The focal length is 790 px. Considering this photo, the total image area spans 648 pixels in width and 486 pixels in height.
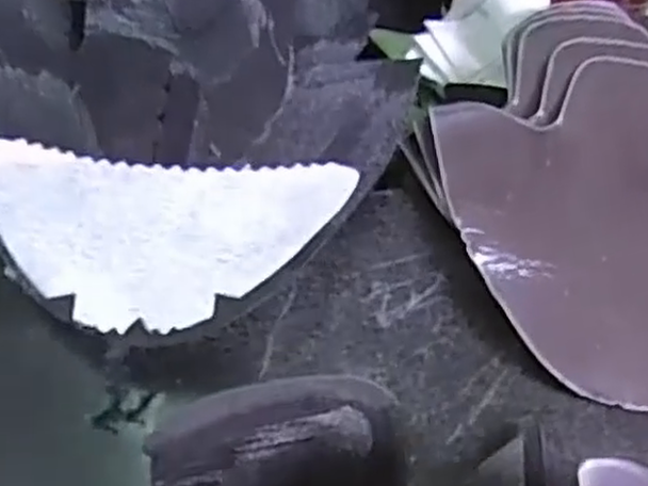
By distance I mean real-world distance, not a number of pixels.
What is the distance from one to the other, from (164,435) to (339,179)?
4.97 inches

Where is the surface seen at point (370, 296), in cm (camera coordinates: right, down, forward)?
(2.0, 2.3, 34.1)

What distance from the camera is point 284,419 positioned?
27.8cm

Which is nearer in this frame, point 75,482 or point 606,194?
point 75,482

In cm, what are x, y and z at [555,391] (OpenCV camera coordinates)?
(9.6, 6.1, 31.7)

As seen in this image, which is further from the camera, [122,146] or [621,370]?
[122,146]

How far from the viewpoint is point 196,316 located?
0.989ft

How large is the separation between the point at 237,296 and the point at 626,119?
0.668 feet

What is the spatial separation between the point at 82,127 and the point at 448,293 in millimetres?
169

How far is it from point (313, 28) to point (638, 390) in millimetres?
223

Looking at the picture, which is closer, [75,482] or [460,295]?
[75,482]

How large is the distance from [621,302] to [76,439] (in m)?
0.227

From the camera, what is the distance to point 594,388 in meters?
0.310

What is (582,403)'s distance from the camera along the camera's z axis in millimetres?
314

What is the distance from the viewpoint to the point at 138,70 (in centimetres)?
35.4

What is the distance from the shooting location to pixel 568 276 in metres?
0.332

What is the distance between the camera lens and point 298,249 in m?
0.315

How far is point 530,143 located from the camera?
363 millimetres

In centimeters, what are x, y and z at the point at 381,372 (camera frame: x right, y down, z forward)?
(2.4, 5.3, 32.3)

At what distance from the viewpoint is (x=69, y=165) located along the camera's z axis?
34.0 cm

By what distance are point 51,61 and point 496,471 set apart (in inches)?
9.93
